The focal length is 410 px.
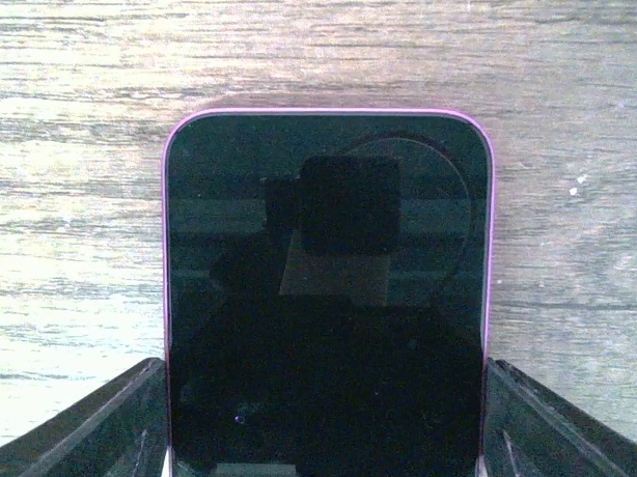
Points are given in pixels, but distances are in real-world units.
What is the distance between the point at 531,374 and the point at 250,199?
0.08 m

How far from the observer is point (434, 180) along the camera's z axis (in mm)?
86

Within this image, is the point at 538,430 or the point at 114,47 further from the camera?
the point at 114,47

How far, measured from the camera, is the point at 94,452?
2.56 inches

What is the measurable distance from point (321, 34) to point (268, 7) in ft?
0.04

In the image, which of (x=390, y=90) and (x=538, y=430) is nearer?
(x=538, y=430)

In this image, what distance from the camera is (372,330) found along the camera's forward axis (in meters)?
0.09

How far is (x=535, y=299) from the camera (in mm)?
95

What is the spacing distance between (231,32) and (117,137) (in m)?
0.04

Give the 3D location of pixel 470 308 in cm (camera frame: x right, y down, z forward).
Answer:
(3.3, 1.5, 8.7)

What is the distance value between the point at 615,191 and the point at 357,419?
0.08 meters

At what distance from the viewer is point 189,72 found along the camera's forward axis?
0.09 m

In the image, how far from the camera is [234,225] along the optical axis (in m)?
0.09

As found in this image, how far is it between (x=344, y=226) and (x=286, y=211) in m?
0.01

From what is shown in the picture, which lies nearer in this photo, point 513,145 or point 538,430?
point 538,430

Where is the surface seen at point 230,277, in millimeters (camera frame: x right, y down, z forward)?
(-19, 8, 87)

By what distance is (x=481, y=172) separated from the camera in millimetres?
86

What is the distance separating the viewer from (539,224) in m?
0.09

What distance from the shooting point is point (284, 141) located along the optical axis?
8.4 cm

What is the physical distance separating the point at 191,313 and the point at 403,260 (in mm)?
47

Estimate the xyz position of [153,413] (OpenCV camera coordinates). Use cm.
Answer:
(-3.5, 3.7, 8.6)
